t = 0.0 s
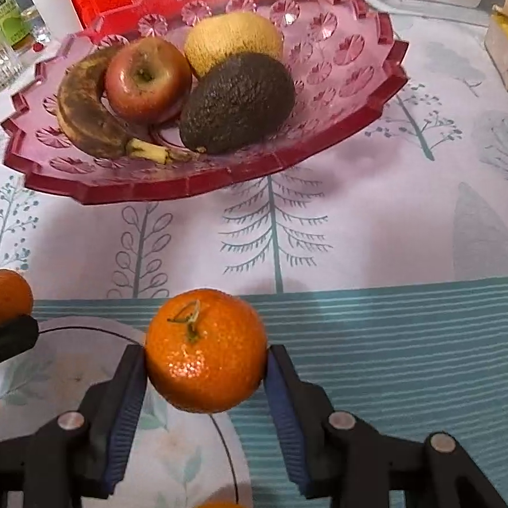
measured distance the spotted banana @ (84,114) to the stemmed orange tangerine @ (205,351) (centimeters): 18
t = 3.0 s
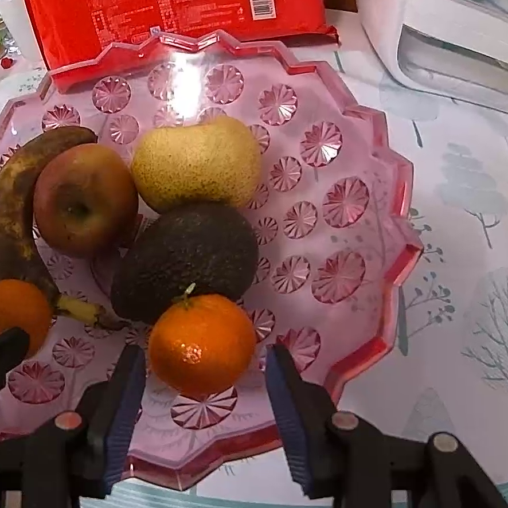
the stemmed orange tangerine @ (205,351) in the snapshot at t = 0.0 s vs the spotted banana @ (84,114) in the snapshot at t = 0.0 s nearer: stemmed orange tangerine
